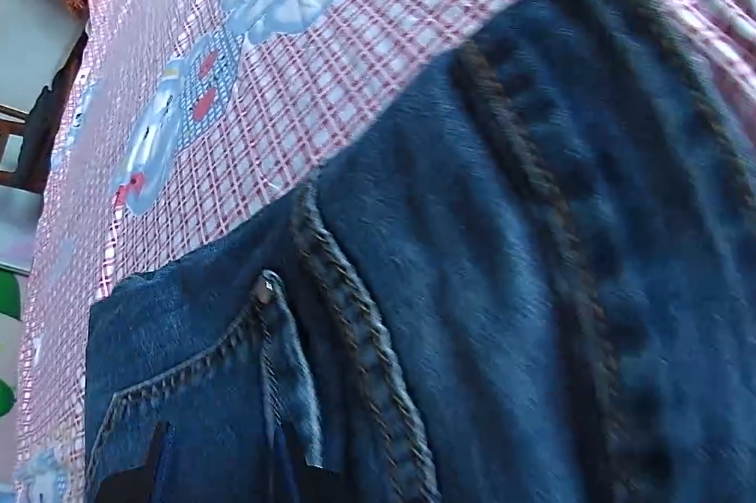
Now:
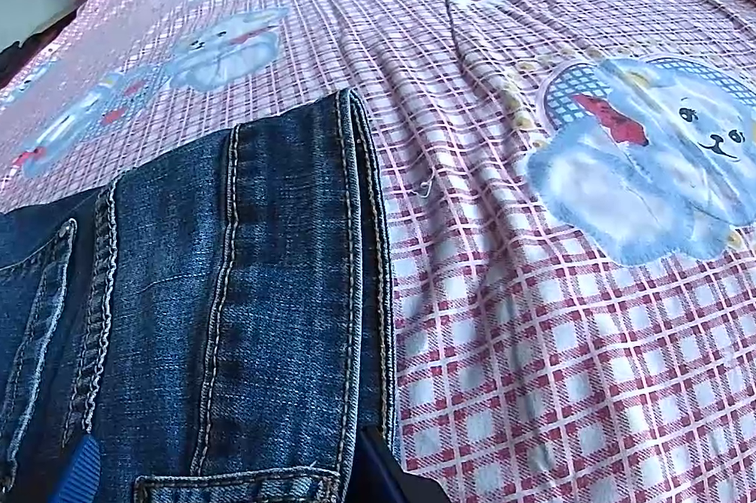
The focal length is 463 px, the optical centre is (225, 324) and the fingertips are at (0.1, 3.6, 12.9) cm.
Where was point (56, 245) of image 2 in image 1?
[262, 314]
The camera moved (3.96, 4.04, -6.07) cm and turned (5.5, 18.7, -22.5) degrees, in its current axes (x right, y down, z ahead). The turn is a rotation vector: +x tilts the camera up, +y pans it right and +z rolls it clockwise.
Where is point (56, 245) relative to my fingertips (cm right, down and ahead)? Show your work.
Same point in image 1: (262, 314)
Lens distortion: small
Corrected for the turn = (262, 314) rotated by (-5.5, -18.7, 22.5) degrees = (104, 343)
Shift in y = 343 - 245 = 98 px
Pixels from centre = 343 - 324 = 19 px
Depth = (focal length * move down - pixels from centre * move ahead) / shift = (463 * 4.04 - 19 * (-6.07)) / 98 = (1870.52 - (-115.33)) / 98 = 1985.85 / 98 = 20.3 cm
Right of the camera ≈ -7.8 cm
Down from the camera ≈ -3.7 cm
From the fingertips = (right, down, depth) - fingertips = (-7.8, -3.7, 20.3) - (0.1, 3.6, 12.9) = (-7.9, -7.3, 7.4) cm
Is that point where the fingertips would close? no
